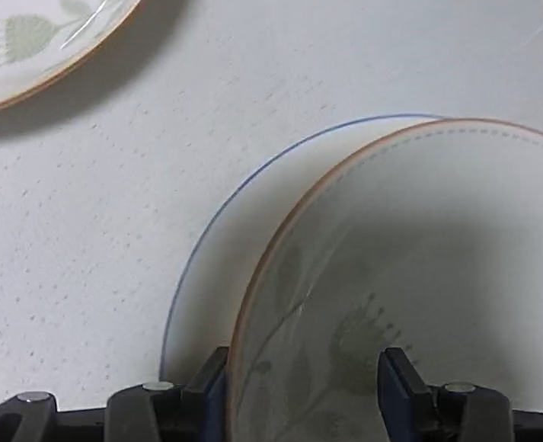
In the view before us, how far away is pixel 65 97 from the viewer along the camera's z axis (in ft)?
0.723

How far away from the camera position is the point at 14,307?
0.189 m

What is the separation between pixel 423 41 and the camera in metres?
0.270

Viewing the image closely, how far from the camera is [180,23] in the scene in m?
0.243

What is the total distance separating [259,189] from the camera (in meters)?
0.185

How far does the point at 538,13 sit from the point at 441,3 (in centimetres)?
7.2

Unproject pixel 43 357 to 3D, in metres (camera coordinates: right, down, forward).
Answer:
(-0.081, 0.047, 0.186)

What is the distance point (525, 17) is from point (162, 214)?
23.8 centimetres

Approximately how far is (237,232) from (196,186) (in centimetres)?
4.7

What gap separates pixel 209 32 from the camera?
0.245 metres

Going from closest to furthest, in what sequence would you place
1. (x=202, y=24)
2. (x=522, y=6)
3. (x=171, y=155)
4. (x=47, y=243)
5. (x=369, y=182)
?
1. (x=369, y=182)
2. (x=47, y=243)
3. (x=171, y=155)
4. (x=202, y=24)
5. (x=522, y=6)

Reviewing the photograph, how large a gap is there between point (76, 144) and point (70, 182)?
0.64 inches

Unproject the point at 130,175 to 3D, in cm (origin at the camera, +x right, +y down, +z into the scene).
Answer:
(-5.4, -1.7, 21.5)

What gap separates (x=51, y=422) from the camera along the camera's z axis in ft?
0.287

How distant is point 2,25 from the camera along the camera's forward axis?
22.4 centimetres

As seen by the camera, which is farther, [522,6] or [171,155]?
[522,6]

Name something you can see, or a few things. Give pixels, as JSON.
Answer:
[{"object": "floral plate", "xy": [466, 277]}]

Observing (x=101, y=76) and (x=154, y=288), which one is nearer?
(x=154, y=288)
